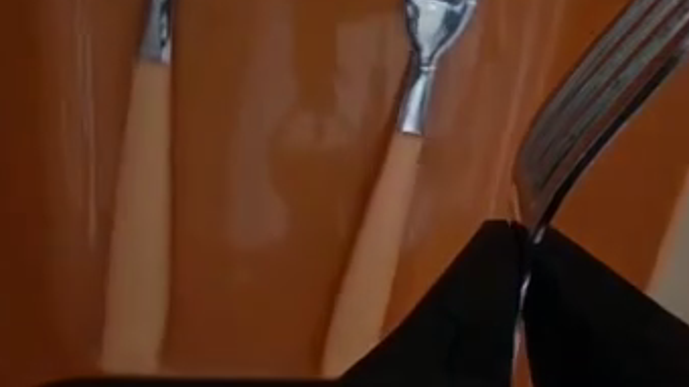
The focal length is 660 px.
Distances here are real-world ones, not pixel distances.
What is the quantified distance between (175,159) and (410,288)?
9.1cm

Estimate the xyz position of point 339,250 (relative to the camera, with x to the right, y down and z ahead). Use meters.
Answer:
(-0.001, 0.019, 0.234)

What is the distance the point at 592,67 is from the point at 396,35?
0.110 metres

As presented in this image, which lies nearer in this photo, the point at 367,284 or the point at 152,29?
the point at 152,29

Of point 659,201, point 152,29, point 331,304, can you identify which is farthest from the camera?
point 331,304

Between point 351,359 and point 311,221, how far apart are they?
55 millimetres

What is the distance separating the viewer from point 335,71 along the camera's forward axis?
8.15 inches

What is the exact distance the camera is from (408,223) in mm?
229

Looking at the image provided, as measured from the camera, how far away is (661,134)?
0.502 ft

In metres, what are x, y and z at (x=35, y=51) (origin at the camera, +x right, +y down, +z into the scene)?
(-0.083, -0.039, 0.195)

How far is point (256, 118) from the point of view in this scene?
0.697ft

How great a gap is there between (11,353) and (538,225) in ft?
0.559

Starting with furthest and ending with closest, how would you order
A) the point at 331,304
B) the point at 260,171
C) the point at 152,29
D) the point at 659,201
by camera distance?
the point at 331,304
the point at 260,171
the point at 152,29
the point at 659,201

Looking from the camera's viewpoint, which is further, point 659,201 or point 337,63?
point 337,63

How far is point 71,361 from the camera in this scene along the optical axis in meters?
0.236

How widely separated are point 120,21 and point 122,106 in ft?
0.082

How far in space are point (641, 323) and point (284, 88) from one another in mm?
157

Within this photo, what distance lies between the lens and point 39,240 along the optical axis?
214 mm

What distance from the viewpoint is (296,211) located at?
0.741 ft

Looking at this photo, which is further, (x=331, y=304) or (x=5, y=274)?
(x=331, y=304)

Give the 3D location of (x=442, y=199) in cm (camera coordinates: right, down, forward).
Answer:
(3.4, 0.2, 22.5)

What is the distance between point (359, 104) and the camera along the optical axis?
0.211 m

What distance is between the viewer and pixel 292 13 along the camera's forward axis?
0.199 m
